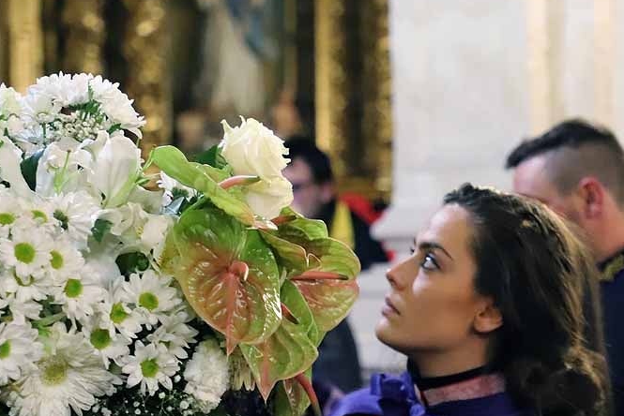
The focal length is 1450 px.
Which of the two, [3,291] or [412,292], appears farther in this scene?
[412,292]

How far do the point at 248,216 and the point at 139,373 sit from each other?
0.23 meters

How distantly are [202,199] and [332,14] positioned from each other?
9033 mm

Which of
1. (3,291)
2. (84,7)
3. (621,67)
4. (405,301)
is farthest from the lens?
(84,7)

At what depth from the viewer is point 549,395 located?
2578 millimetres

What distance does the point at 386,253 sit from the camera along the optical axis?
6.36 m

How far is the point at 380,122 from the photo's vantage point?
35.1 ft

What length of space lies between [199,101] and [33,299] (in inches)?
334

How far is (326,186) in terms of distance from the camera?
601 centimetres

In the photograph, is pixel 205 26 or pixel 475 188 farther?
pixel 205 26

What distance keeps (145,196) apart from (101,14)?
7.93 meters

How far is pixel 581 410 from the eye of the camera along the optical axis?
8.47ft

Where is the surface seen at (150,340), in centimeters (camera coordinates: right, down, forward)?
(-19, 15, 169)

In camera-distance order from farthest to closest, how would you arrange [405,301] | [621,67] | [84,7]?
[84,7]
[621,67]
[405,301]

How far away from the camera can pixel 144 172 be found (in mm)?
1805

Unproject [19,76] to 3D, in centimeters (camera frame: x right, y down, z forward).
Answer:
(-177, -80, 893)

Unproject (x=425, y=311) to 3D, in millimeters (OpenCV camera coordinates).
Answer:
(207, 189, 2623)

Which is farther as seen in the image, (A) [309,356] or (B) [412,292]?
(B) [412,292]

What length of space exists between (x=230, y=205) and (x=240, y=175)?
58 millimetres

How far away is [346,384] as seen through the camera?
4.85 m

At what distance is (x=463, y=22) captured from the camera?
5.74 metres

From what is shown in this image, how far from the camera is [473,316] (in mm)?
2656

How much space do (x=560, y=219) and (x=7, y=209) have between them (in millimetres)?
1463
